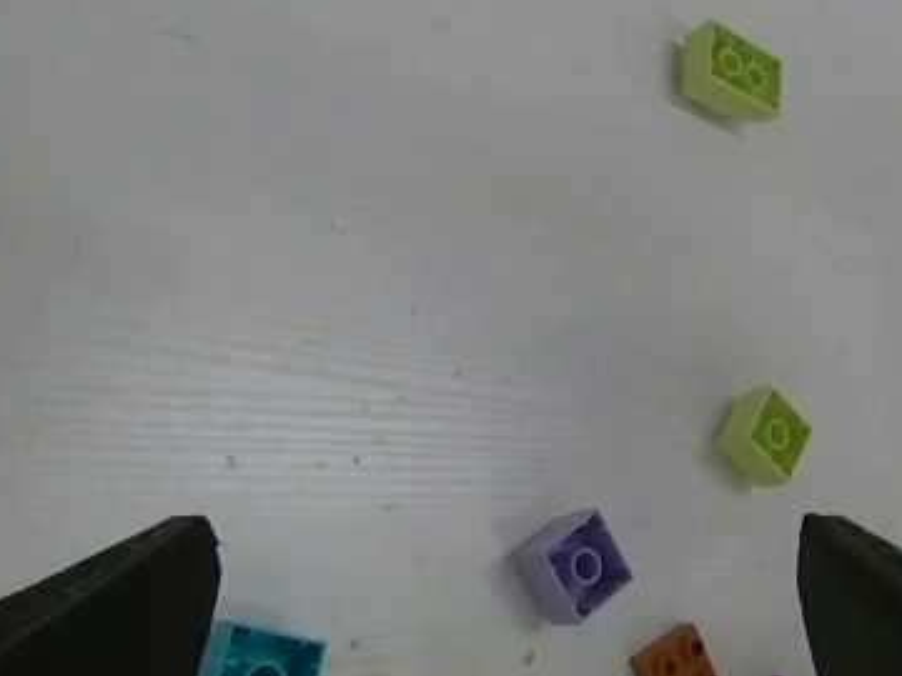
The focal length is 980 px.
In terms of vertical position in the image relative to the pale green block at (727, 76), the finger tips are further down.
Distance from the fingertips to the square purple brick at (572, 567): 0.212 meters.
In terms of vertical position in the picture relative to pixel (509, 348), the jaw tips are further down.
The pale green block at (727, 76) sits 0.365 meters from the gripper's fingertips.
